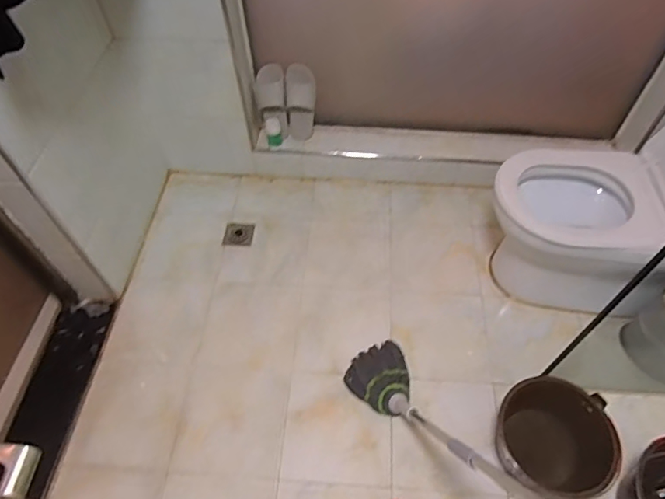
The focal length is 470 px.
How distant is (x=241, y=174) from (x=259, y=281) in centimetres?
50.6

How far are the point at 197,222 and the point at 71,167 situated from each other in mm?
605

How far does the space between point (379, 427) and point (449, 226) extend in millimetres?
755

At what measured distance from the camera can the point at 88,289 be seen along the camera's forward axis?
4.925 feet

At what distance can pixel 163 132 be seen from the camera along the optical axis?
5.488ft

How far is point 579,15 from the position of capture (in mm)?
1596

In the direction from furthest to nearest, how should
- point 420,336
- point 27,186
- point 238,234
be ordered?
point 238,234 → point 420,336 → point 27,186

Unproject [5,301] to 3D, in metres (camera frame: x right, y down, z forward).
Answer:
(-0.974, 0.154, 1.396)

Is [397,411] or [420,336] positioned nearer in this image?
[397,411]

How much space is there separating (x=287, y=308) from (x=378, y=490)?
588 mm

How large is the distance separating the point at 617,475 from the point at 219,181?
159.7cm

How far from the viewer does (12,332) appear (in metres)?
1.423

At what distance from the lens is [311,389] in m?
1.369

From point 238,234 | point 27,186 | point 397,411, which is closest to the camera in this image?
point 27,186

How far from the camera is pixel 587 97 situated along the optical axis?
67.18 inches

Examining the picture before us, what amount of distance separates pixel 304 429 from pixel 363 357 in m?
0.265

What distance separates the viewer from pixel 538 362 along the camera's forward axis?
1466 mm

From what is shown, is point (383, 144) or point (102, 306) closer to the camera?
point (102, 306)

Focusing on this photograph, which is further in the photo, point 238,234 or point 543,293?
point 238,234

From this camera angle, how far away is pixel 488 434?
1.284m

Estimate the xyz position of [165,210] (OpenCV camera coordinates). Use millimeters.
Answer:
(-630, -148, 1774)

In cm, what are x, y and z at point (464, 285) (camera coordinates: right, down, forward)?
(43.6, 12.0, 155.4)

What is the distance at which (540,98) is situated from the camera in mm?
1779
